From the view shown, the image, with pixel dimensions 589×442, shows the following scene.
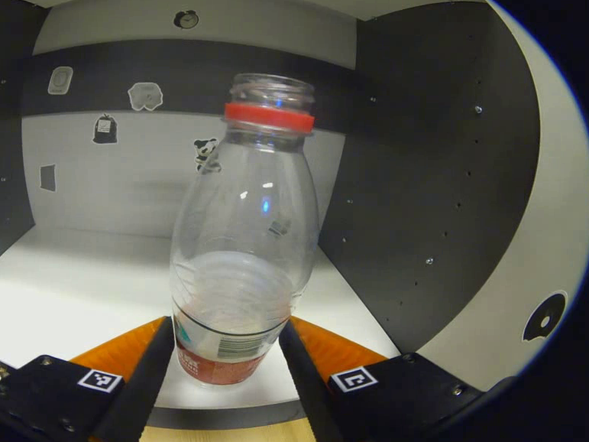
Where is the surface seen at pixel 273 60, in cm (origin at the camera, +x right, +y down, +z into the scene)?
(-1.3, -23.6, 25.7)

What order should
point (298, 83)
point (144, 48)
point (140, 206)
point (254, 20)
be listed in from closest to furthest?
point (298, 83) → point (144, 48) → point (254, 20) → point (140, 206)

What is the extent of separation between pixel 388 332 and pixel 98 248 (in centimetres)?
39.7

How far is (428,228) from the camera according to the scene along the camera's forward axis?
0.701 ft

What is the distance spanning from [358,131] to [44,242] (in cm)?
50.2

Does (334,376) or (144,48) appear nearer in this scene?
(334,376)

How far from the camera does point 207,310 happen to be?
0.088 m

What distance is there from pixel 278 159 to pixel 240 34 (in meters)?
0.289

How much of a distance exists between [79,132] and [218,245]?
0.318 m

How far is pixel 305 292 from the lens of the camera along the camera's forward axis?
0.301 m

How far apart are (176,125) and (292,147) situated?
0.837ft

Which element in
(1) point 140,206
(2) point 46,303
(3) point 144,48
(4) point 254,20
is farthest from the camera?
(1) point 140,206

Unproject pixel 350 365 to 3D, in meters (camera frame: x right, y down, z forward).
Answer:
(0.031, 0.074, 0.093)

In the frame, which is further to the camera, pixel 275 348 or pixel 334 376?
pixel 275 348

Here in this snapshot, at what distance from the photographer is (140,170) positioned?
272 millimetres

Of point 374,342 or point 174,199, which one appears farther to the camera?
point 174,199

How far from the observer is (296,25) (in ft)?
0.775

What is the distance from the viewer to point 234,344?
0.096 meters

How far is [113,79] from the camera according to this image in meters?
0.194

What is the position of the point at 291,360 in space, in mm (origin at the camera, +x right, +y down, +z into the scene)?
(4, 83, 110)

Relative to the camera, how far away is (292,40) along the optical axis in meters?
0.248

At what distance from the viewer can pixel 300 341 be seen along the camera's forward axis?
11.9cm

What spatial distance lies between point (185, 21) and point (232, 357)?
388mm
